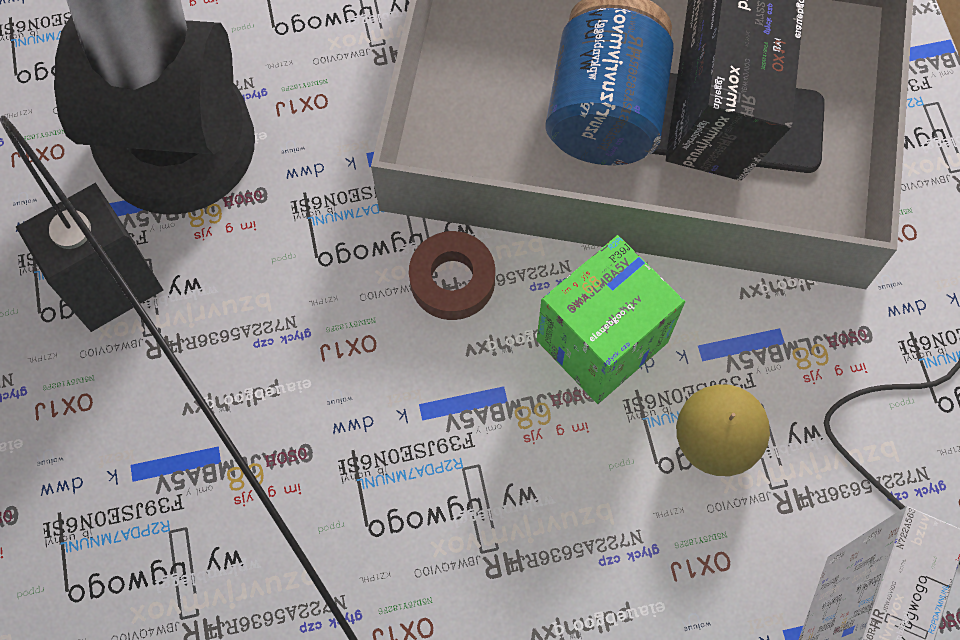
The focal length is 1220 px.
Question: Report the point-to-point distance between the spot at pixel 47,95 and the box @ 608,318.
Answer: About 50.3 cm, straight-line.

Question: What depth does the camera see the spot at pixel 183,43 at?
Answer: Approximately 85.0 cm.

Question: Depth reading at the jar @ 611,81?
Answer: It's about 89.4 cm away.

Question: For this image, is the spot at pixel 847,209 less than 50 cm away from the camera? Return a boolean.
Answer: false

Question: Give me the range from the camera to the box @ 608,318.
Answer: Its depth is about 83.5 cm.

